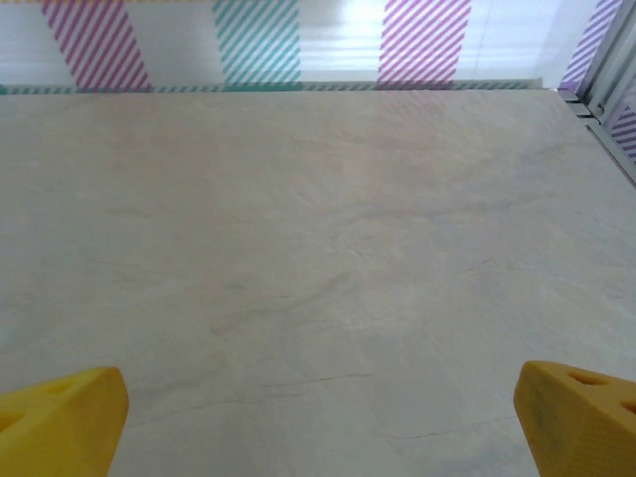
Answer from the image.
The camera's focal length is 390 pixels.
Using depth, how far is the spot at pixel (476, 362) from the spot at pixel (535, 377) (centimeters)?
14.9cm

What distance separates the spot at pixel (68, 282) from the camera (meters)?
0.260m

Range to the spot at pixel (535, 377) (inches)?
3.4in

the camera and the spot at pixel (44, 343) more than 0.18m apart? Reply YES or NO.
YES

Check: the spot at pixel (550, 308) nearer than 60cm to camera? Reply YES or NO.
YES

